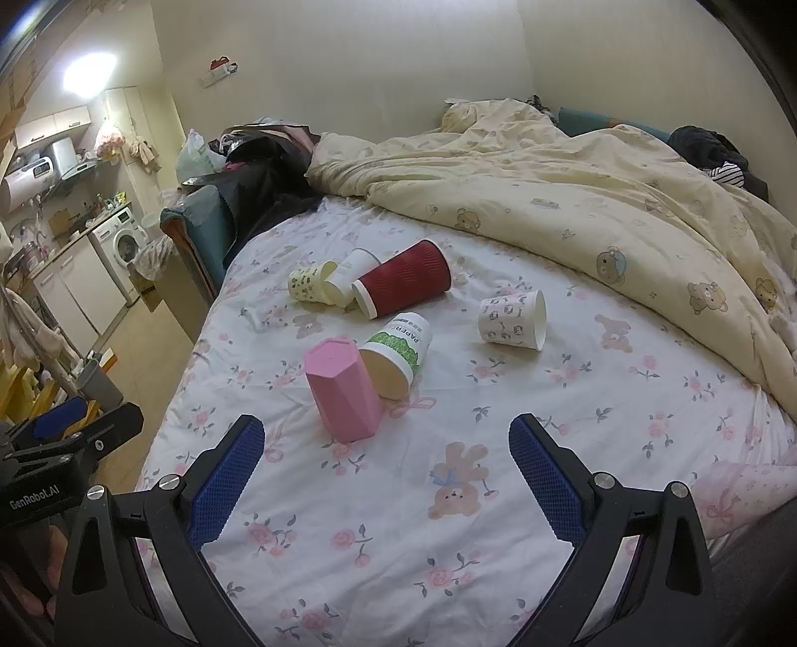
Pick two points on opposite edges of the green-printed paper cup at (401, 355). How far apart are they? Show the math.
True size ≈ 5.8 cm
Endpoints: (380, 330), (415, 373)
Apparent size = √((415 − 380)² + (373 − 330)²) = 55 px
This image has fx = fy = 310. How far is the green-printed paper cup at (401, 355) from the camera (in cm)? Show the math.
Distance from the camera = focal length × true size / apparent size = 310 × 5.8 / 55 = 32.7 cm
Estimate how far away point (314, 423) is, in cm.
32.1
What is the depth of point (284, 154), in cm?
103.3
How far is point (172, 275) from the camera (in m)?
0.792
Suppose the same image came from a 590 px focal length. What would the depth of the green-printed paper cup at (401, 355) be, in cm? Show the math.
Distance from the camera = focal length × true size / apparent size = 590 × 5.8 / 55 = 62.2 cm
